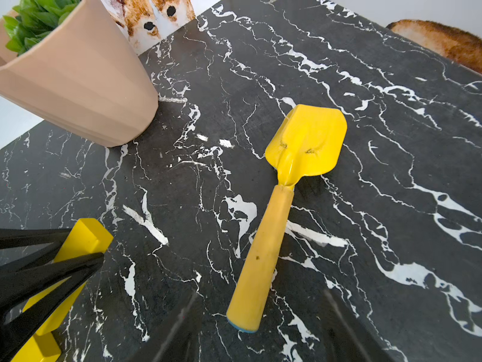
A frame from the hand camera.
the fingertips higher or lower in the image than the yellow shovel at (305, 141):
Lower.
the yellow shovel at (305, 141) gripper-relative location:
3.8 centimeters right, 3.9 centimeters up and 11.4 centimeters forward.
